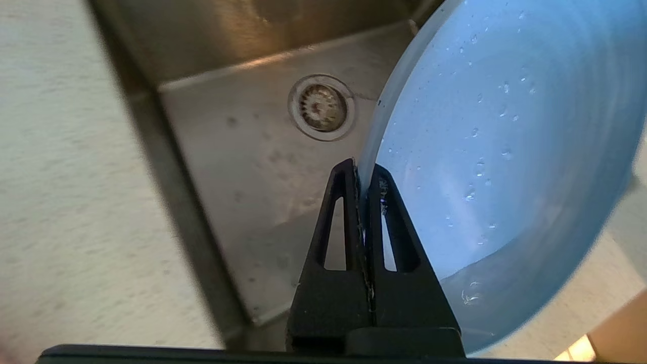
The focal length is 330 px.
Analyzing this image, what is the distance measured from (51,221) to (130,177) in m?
0.061

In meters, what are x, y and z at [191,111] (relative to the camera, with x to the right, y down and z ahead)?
(-0.211, -0.118, 0.517)

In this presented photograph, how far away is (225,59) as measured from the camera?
527mm

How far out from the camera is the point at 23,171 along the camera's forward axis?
241mm

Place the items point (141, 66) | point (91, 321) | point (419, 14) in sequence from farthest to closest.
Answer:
point (419, 14)
point (141, 66)
point (91, 321)

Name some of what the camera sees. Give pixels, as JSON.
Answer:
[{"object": "plate", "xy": [495, 141]}]

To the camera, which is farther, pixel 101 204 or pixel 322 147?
pixel 322 147

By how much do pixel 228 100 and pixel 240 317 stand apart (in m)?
0.337

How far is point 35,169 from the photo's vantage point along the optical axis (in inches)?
9.59

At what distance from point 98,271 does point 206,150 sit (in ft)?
0.943

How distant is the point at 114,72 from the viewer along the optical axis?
282mm

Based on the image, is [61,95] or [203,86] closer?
[61,95]

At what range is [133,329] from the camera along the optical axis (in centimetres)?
25.2

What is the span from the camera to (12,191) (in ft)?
0.778

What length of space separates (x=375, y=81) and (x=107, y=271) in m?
0.519

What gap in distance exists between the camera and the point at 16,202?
23.7cm

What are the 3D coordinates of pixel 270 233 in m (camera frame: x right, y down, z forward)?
(-0.084, 0.073, 0.504)

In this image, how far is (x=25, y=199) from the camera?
0.784 ft
